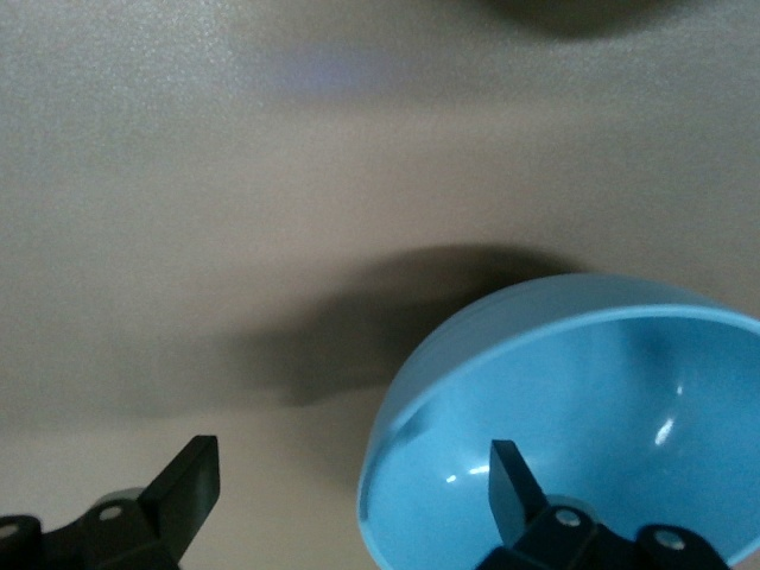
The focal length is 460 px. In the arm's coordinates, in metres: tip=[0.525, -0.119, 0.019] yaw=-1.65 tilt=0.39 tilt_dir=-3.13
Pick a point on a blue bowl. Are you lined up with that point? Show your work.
Blue bowl: pixel (621, 380)
Going straight down, the gripper lands at: (355, 414)
Error right in the picture ≈ 0.100 m
Error up in the picture ≈ 0.022 m
Picture right, in the arm's axes = (cos(yaw), sin(yaw)) = (cos(-1.65), sin(-1.65)) = (-0.079, -0.997)
Picture up, in the arm's axes = (-sin(yaw), cos(yaw)) = (0.997, -0.079)
Move = error right × picture right + error up × picture up = 0.100 × (-0.079, -0.997) + 0.022 × (0.997, -0.079) = (0.014, -0.101) m
Target = tip + move = (0.525, -0.119) + (0.014, -0.101) = (0.539, -0.220) m
Distance to move = √(0.014² + (-0.101)²) = 0.102 m
Lined up (within 0.02 m)? 0.102 ≥ 0.02, so no
